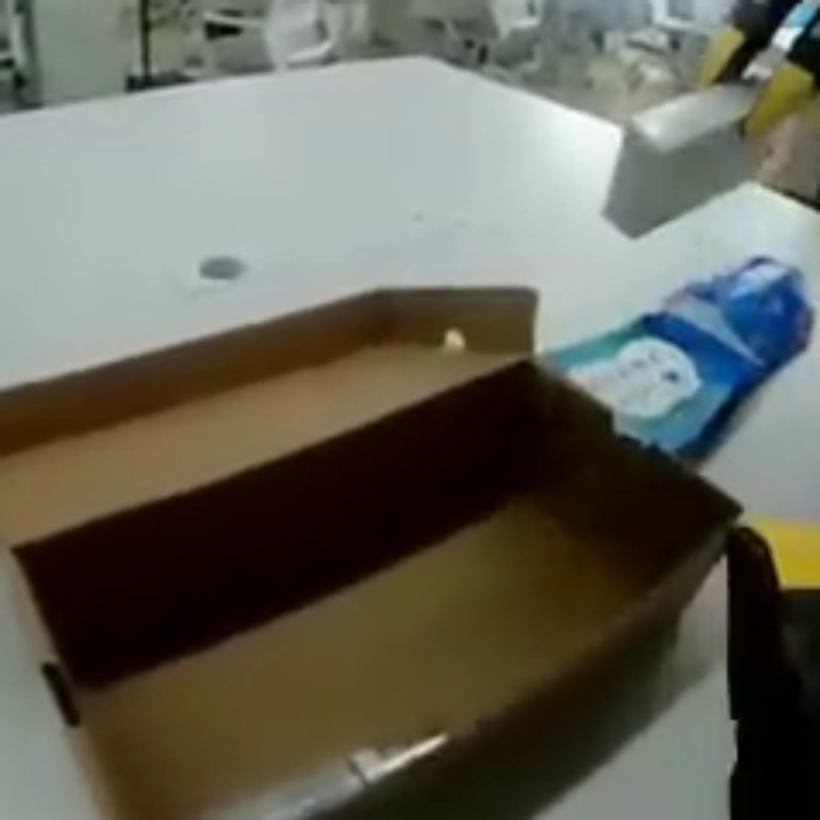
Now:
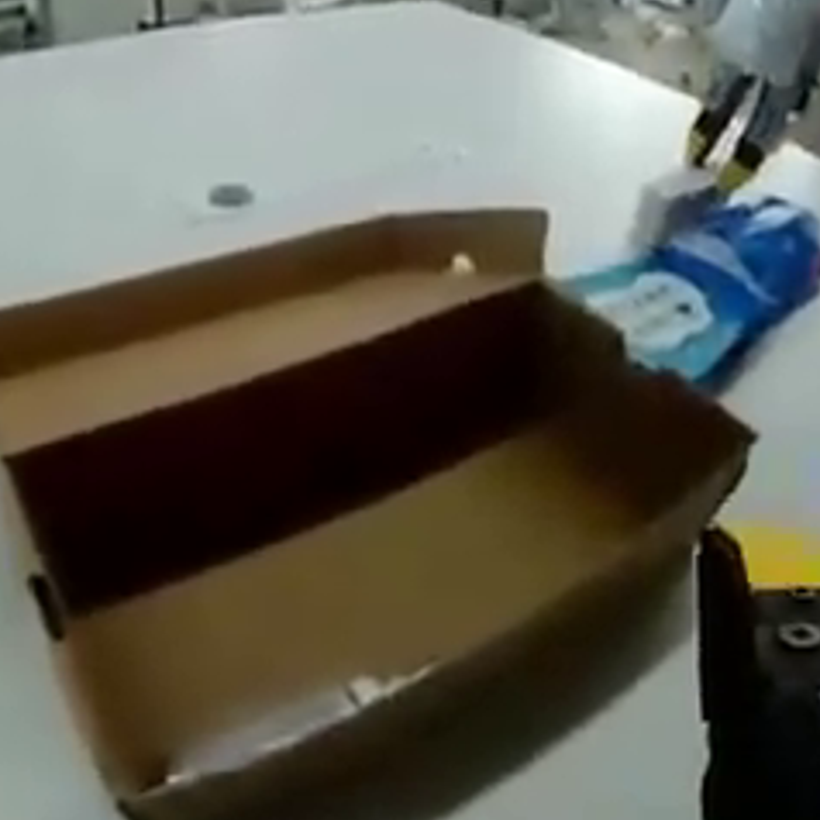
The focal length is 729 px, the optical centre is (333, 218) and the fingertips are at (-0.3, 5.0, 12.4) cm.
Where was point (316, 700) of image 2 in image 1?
[321, 774]
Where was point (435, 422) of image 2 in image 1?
[430, 496]
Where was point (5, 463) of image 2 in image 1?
[12, 553]
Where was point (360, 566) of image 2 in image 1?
[360, 641]
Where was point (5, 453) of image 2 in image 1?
[12, 543]
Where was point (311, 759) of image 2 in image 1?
out of view
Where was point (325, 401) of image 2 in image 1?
[324, 484]
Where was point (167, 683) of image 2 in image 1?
[175, 760]
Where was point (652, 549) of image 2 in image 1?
[643, 620]
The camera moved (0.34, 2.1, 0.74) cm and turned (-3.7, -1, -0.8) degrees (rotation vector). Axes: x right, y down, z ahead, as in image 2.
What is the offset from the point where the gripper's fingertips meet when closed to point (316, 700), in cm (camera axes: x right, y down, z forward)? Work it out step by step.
Same point in image 1: (321, 774)
Lens distortion: too large to triangulate
Depth by eye ≈ 23.4 cm
Right of the camera ≈ -0.7 cm
Down from the camera ≈ 18.4 cm
Offset = (right, down, depth) - fingertips = (-0.7, 18.4, 23.4) - (-0.3, 5.0, 12.4) = (-0.4, 13.4, 11.0) cm
Between the fingers? no
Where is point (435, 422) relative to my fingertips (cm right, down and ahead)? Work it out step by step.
Same point in image 1: (430, 496)
Lens distortion: too large to triangulate
Depth by eye ≈ 38.1 cm
Right of the camera ≈ 5.5 cm
Down from the camera ≈ 11.0 cm
Offset = (right, down, depth) - fingertips = (5.5, 11.0, 38.1) - (-0.3, 5.0, 12.4) = (5.8, 6.0, 25.7) cm
Between the fingers? no
